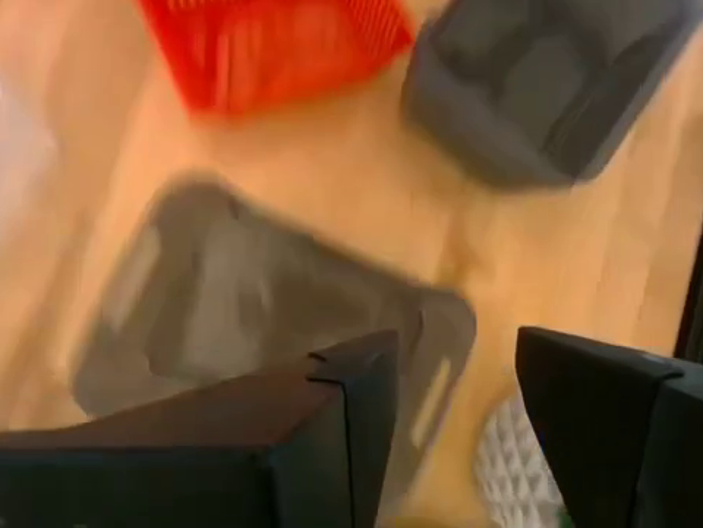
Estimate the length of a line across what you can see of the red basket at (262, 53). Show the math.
True span ≈ 14.6 cm
Opposite edges: (166, 57), (393, 57)
Span in pixels = 393 - 166 = 227 px
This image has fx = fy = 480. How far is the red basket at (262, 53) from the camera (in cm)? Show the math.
Depth = focal length * true span / span in pixels = 480 * 14.6 / 227 = 30.9 cm
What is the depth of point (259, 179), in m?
0.34
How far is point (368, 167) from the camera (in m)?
0.36
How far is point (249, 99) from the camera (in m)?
0.31
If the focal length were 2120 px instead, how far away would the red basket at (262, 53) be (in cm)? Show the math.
Depth = focal length * true span / span in pixels = 2120 * 14.6 / 227 = 136.4 cm
